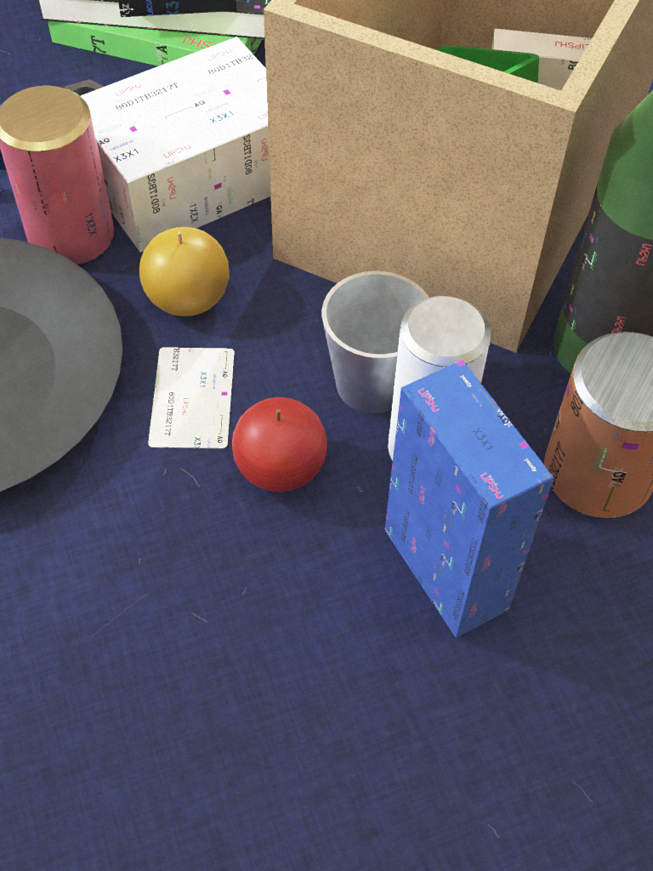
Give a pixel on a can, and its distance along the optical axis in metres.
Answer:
(606, 429), 0.663 metres

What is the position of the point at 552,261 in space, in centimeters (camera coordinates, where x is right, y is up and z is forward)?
(16.1, 12.4, 80.5)

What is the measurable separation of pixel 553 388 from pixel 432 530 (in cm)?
20.0

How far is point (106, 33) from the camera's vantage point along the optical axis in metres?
0.980

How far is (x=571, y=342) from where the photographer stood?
2.587ft

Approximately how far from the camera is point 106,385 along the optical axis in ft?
2.533

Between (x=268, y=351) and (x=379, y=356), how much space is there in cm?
12.6

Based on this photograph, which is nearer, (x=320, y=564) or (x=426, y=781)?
(x=426, y=781)

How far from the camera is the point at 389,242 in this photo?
793mm

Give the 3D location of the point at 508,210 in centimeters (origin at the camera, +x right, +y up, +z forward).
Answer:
(11.5, 14.3, 71.8)

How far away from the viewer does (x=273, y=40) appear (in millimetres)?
700

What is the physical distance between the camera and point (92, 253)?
0.854 metres

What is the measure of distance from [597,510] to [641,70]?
34.9cm

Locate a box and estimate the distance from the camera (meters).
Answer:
[184,140], 0.833 meters

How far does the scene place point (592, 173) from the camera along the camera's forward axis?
81.9 centimetres

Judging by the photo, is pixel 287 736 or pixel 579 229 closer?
pixel 287 736

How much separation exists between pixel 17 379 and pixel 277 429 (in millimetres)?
208

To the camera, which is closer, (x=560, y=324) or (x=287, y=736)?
(x=287, y=736)

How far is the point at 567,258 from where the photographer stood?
2.861ft
